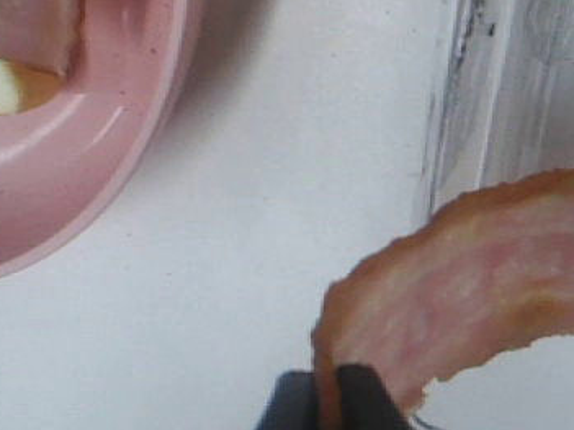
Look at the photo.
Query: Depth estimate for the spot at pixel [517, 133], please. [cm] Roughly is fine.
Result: 18
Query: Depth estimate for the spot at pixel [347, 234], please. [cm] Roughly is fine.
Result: 21
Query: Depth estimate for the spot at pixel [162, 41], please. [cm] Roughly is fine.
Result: 17
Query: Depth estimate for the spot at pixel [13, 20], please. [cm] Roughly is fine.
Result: 18
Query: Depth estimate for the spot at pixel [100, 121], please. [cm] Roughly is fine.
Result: 21
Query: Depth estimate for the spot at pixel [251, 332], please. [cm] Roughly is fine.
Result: 23
